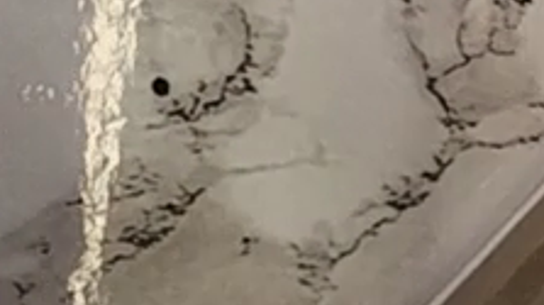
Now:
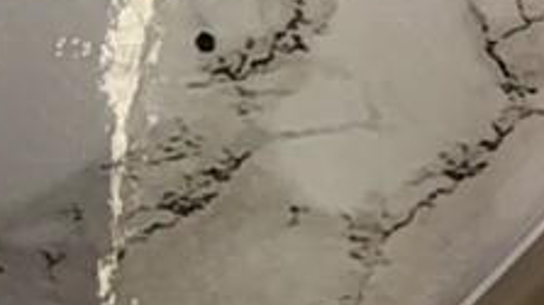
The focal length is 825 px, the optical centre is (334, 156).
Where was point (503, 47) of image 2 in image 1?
[444, 83]
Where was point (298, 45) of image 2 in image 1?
[248, 87]
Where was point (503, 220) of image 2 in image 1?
[446, 247]
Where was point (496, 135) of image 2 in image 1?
[437, 167]
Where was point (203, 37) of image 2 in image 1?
[159, 82]
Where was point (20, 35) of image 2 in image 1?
out of view
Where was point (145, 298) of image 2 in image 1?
out of view
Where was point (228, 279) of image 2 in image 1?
out of view
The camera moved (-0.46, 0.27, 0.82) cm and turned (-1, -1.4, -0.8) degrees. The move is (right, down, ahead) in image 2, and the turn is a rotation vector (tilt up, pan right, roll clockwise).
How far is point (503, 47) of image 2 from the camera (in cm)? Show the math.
Same point in image 1: (444, 83)
Lens distortion: small
With the camera's turn undone = (444, 83) rotated by (1, 1.4, 0.8) degrees = (466, 70)
Disparity in x = 466 − 503 = -37 px
Pixels from centre = 466 − 334 = 132 px
Depth = (focal length × move right − pixels from centre × move ahead) / disparity = (825 × (-0.46) − 132 × 0.82) / (-37) = (-379.5 − 108.24) / (-37) = -487.74 / (-37) = 13.2 cm
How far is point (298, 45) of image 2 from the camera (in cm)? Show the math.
Same point in image 1: (248, 87)
Lens distortion: small
With the camera's turn undone = (248, 87) rotated by (1, 1.4, 0.8) degrees = (269, 72)
Disparity in x = 269 − 298 = -29 px
Pixels from centre = 269 − 334 = -65 px
Depth = (focal length × move right − pixels from centre × move ahead) / disparity = (825 × (-0.46) − (-65) × 0.82) / (-29) = (-379.5 − (-53.3)) / (-29) = -326.2 / (-29) = 11.2 cm
